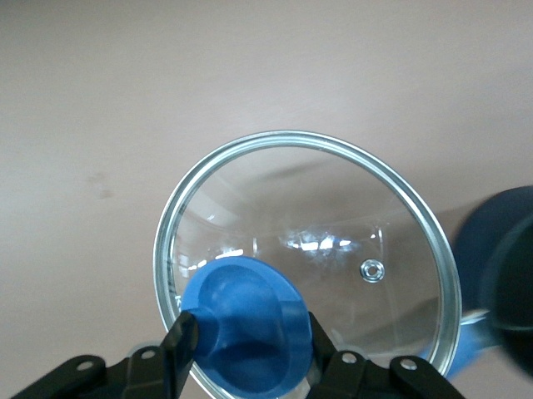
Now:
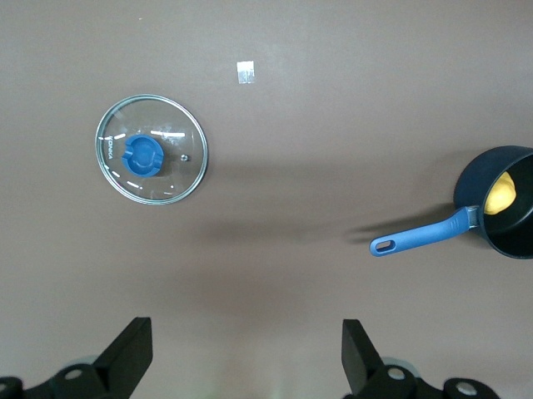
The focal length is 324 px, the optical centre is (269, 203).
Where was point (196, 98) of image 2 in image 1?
[52, 234]
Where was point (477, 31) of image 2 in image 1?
[393, 45]
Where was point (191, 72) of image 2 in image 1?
[37, 206]
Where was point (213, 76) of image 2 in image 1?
[63, 204]
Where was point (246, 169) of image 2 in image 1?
[135, 307]
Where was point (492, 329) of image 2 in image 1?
out of view
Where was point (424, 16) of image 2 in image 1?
[305, 50]
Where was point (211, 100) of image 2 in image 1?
[70, 233]
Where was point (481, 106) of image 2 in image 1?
[444, 145]
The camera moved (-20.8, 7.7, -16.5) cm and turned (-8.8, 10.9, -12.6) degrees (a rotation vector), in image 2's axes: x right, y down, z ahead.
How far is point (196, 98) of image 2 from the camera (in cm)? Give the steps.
In image 1: (52, 234)
Lens distortion: small
With the camera's turn undone = (52, 234) rotated by (8.8, -10.9, 12.6) degrees = (-50, 121)
Shift in x = -50 - 196 = -246 px
Pixels from centre = -50 - 269 = -319 px
Depth = (focal length * move right - pixels from centre * move ahead) / shift = (324 * (-20.8) - (-319) * (-16.5)) / (-246) = (-6739.2 - 5263.5) / (-246) = -12002.7 / (-246) = 48.8 cm
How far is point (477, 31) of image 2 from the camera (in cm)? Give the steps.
In image 1: (393, 45)
Lens distortion: small
With the camera's turn undone = (393, 45) rotated by (8.8, -10.9, 12.6) degrees = (371, 17)
Shift in x = 371 - 477 = -106 px
Pixels from centre = 371 - 269 = 102 px
Depth = (focal length * move right - pixels from centre * move ahead) / shift = (324 * (-20.8) - 102 * (-16.5)) / (-106) = (-6739.2 - (-1683)) / (-106) = -5056.2 / (-106) = 47.7 cm
